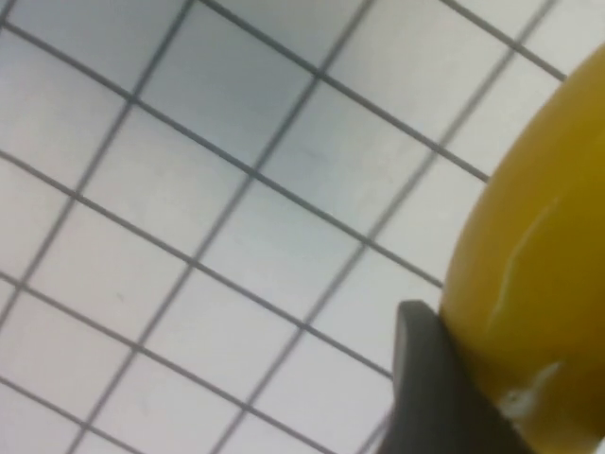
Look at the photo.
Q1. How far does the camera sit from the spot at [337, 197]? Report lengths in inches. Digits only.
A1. 8.7

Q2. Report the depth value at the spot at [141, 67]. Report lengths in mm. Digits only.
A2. 213

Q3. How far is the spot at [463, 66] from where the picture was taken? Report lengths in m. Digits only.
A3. 0.210

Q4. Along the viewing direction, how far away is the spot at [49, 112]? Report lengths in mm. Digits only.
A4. 217

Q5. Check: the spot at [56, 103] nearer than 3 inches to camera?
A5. no

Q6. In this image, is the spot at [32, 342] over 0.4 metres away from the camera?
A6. no

